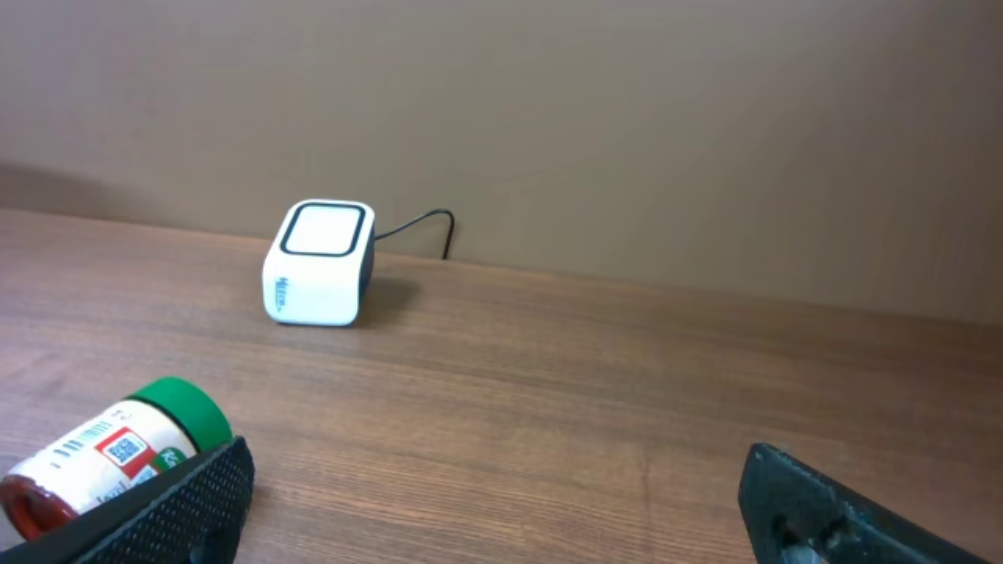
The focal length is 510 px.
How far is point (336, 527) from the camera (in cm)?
29.1
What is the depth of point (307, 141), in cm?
60.4
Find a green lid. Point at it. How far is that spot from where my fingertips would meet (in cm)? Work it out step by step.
Where the fingertips would meet: at (495, 467), depth ≈ 9.5 cm
Green lid: at (173, 394), depth ≈ 28.7 cm
Forward = object depth - fingertip depth = 28.7 - 9.5 = 19.2 cm
Right of the fingertips ≈ -18.3 cm
Down from the fingertips ≈ 3.0 cm
Straight-line distance = sqrt(forward^2 + right^2 + down^2) = sqrt(19.2^2 + (-18.3)^2 + 3.0^2) = 26.7 cm
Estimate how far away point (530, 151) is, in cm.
57.5
